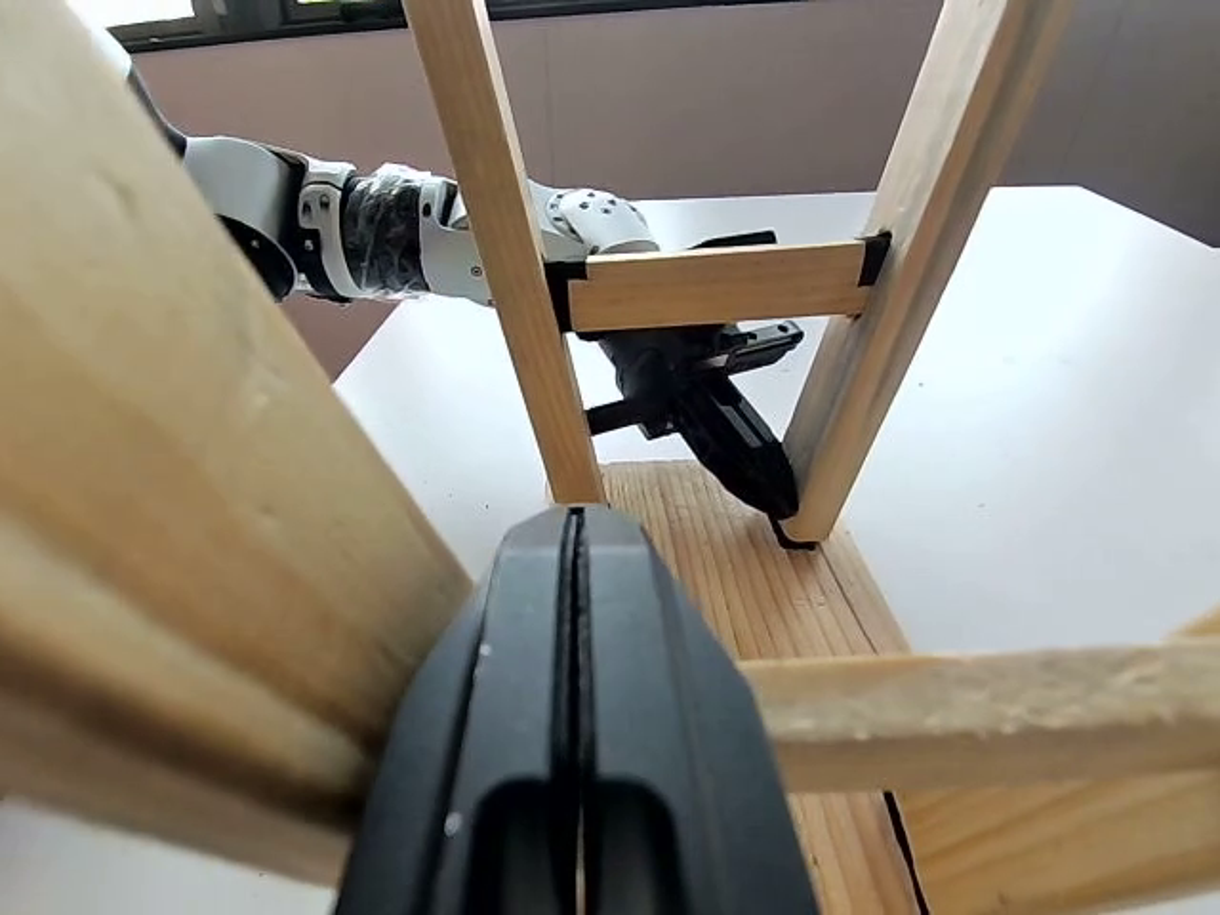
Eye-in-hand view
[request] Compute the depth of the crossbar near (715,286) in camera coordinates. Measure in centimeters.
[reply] The camera is 20.6 cm from the crossbar near (715,286).
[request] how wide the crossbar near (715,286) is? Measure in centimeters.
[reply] Something like 2.6 cm.
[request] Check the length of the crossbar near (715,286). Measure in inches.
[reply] About 4.1 in.
